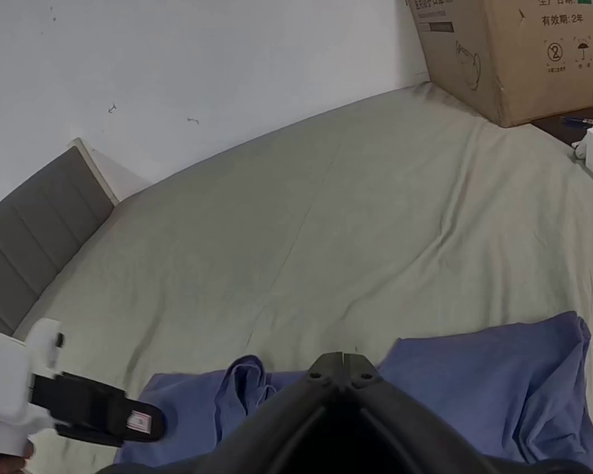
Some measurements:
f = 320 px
Estimate depth: the shirt at 486,385. No need to be exact.
=> about 18 cm
Could you check which is nearer to the camera, the spot at pixel 218,66 or the spot at pixel 371,354?
=> the spot at pixel 371,354
What's the distance to the spot at pixel 394,376 from the camera position? No need to be exact.
=> about 23 cm
What's the depth to the spot at pixel 172,176? No need to be exact.
=> about 130 cm
Distance from camera to the spot at pixel 200,367: does it exceed 83 cm?
=> no
Who's closer to the camera, the spot at pixel 313,378 or the spot at pixel 163,279?
=> the spot at pixel 313,378
